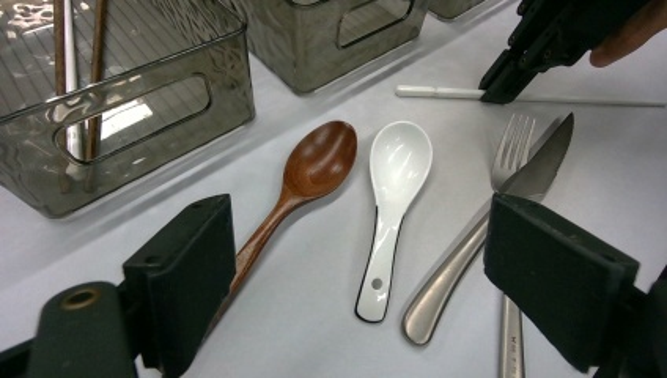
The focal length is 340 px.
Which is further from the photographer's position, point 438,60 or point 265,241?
point 438,60

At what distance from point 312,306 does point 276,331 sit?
0.93 inches

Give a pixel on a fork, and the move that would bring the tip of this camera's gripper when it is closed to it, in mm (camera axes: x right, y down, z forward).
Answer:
[512,145], offset (131, -42, 153)

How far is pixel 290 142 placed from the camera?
0.253 metres

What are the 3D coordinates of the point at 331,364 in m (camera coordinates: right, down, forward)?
(-0.001, 0.091, 0.178)

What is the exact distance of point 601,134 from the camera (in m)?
0.283

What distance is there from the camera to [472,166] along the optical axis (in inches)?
10.02

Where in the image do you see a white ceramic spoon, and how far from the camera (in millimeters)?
(397,166), 233 millimeters

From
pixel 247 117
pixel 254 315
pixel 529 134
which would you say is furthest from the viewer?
pixel 529 134

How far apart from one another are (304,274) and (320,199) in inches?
2.07

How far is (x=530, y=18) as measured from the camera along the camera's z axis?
0.253 metres

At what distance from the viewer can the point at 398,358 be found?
0.597ft

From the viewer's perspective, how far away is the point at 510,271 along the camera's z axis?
0.285 ft

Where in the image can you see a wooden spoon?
[315, 161]

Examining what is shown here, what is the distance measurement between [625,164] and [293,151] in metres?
0.259

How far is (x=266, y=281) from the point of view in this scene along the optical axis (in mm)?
198

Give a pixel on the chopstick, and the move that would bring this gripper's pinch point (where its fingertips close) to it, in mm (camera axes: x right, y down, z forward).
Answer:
(441,92), offset (82, -90, 175)

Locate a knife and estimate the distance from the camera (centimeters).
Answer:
[545,161], 24.9 centimeters

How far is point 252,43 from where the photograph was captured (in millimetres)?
289

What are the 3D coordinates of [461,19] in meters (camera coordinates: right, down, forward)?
(0.134, -0.177, 0.354)

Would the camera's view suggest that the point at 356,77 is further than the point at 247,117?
Yes

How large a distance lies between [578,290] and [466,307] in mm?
142
